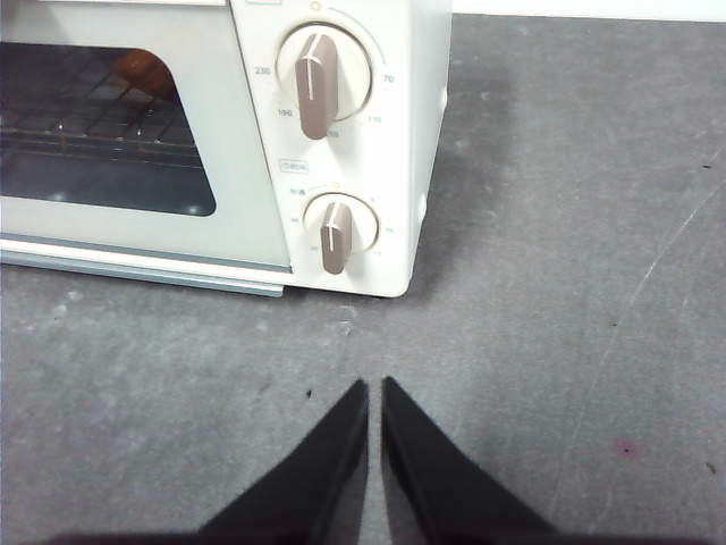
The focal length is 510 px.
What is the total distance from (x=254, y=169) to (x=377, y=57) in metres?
0.083

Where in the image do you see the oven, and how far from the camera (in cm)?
(227,136), 22.6 cm

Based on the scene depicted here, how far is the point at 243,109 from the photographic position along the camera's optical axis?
0.214 metres

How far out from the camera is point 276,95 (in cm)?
20.3

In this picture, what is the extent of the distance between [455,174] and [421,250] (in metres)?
0.089

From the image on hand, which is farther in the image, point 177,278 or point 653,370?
point 177,278

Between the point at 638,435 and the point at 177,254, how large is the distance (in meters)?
0.262

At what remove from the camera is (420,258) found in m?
0.338

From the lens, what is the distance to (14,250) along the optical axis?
31.0 cm

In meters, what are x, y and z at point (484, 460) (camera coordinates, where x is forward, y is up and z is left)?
(0.244, -0.090, -0.054)

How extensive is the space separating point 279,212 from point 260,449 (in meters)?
0.117

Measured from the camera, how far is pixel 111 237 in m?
0.300

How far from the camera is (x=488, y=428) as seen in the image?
255mm

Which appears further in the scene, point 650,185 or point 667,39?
point 667,39

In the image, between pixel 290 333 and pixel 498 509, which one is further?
pixel 290 333

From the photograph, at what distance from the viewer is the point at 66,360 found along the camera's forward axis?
292mm

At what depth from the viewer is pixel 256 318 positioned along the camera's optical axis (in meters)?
0.309

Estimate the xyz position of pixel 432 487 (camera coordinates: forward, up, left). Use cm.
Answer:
(7.5, -3.2, -0.9)
